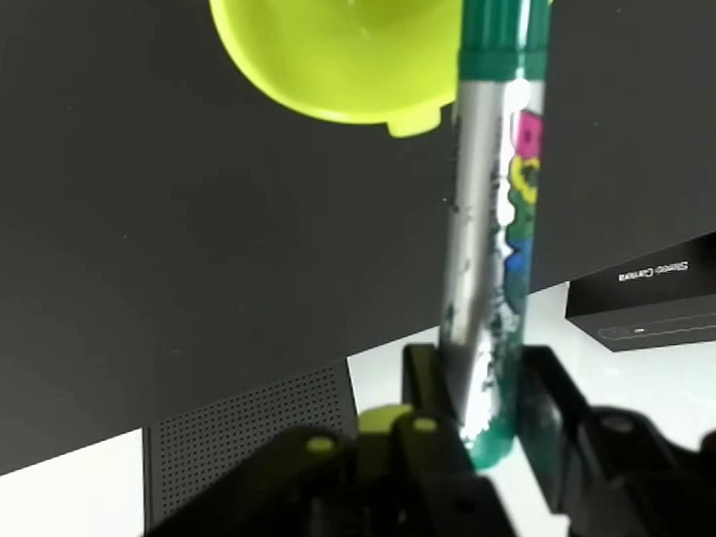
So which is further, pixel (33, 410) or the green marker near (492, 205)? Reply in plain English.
Of pixel (33, 410) and the green marker near (492, 205), the one farther from the camera is pixel (33, 410).
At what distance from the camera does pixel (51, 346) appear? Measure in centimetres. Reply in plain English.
The distance from the camera to pixel (51, 346) is 44.9 centimetres.
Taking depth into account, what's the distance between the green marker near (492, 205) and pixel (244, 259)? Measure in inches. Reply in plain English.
The real-world distance between the green marker near (492, 205) and pixel (244, 259) is approximately 11.0 inches.
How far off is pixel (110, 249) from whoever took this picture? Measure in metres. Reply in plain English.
In camera coordinates, pixel (110, 249) has a depth of 0.387 metres.
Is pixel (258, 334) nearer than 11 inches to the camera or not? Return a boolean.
False
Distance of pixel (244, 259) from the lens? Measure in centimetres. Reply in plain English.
Pixel (244, 259) is at a depth of 41.2 centimetres.
